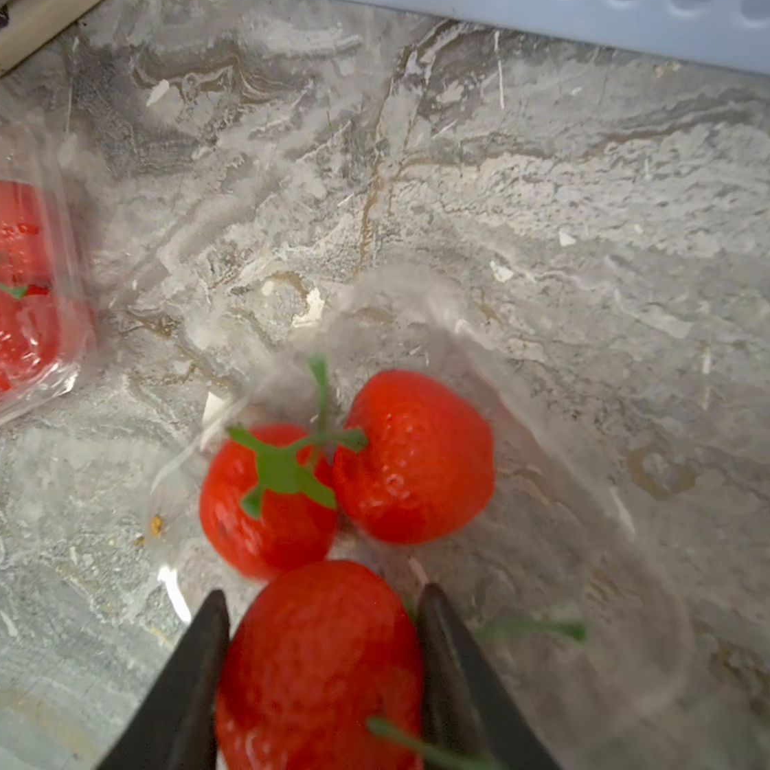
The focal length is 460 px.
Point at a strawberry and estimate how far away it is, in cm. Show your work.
Pixel: (323, 659)
Edge pixels: (224, 665), (422, 665)
Apparent span = 422 - 224 = 198 px
True span ≈ 3.7 cm
Depth = focal length * true span / apparent span = 460 * 3.7 / 198 = 8.6 cm
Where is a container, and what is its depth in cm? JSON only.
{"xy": [543, 556], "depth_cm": 12.5}
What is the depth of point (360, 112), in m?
0.167
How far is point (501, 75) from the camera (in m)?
0.152
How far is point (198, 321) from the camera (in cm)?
17.5
